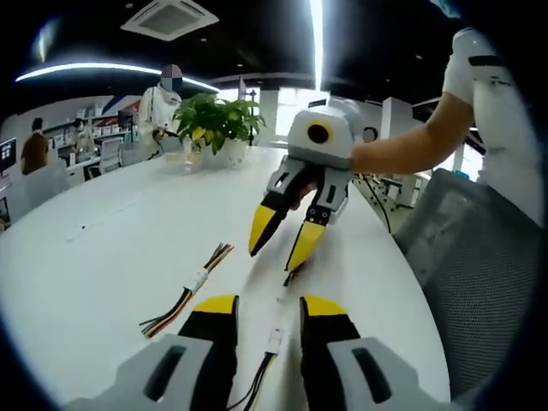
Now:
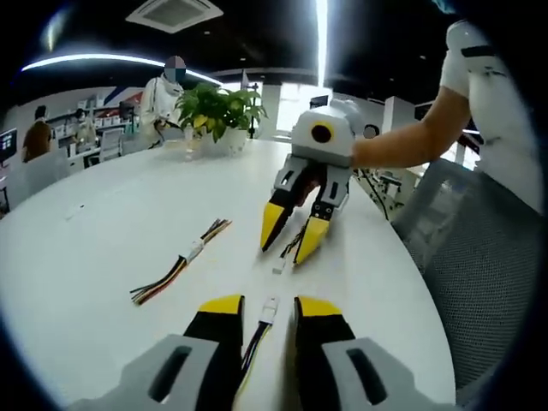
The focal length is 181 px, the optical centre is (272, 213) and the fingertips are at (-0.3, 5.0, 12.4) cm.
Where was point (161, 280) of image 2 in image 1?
[169, 312]
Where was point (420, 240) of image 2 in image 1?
[421, 254]
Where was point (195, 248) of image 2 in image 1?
[200, 279]
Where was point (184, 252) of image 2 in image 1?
[189, 284]
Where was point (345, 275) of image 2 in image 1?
[344, 286]
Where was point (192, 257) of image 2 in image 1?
[197, 288]
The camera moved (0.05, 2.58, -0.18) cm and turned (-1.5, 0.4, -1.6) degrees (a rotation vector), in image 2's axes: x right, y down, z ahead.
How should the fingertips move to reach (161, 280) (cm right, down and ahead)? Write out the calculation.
In image 1: (169, 312)
Lens distortion: too large to triangulate
Depth by eye ≈ 13.1 cm
Right of the camera ≈ -9.8 cm
Down from the camera ≈ 6.0 cm
From the fingertips = (right, down, depth) − fingertips = (-9.8, 6.0, 13.1) − (-0.3, 5.0, 12.4) = (-9.5, 1.0, 0.7) cm
If I closed now, would that point be between the fingertips? no
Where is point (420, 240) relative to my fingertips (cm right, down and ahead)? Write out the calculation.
In image 1: (421, 254)
Lens distortion: too large to triangulate
Depth by eye ≈ 22.0 cm
Right of the camera ≈ 24.4 cm
Down from the camera ≈ 4.5 cm
From the fingertips = (right, down, depth) − fingertips = (24.4, 4.5, 22.0) − (-0.3, 5.0, 12.4) = (24.7, -0.5, 9.6) cm
If I closed now, would that point be between the fingertips? no
